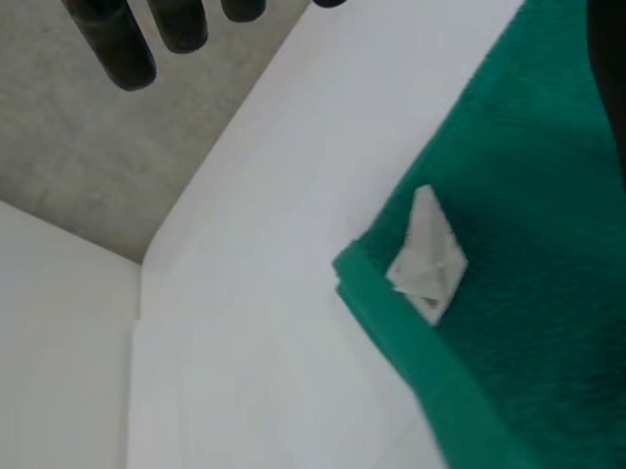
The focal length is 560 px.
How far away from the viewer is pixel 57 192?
680 mm

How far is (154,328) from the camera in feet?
1.74

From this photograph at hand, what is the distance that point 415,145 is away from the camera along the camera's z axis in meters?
0.30

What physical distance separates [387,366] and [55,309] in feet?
1.35

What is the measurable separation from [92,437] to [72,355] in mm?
92

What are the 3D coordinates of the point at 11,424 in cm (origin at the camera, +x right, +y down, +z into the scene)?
(-20.8, 13.2, 39.9)

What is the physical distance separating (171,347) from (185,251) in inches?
5.27

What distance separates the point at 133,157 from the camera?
68.4 cm

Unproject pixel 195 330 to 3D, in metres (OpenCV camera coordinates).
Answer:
(-0.091, 0.075, 0.441)

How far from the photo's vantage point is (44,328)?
20.00 inches

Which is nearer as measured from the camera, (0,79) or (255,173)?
(255,173)

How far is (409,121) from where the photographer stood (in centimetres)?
31.5

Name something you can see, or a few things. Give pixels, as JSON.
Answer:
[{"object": "white tag", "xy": [429, 257]}]

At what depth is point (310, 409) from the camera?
266mm

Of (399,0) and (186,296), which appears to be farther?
(186,296)

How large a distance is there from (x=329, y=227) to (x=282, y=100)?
249 millimetres

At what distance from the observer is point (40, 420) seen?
0.42 m

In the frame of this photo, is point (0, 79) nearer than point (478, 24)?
No
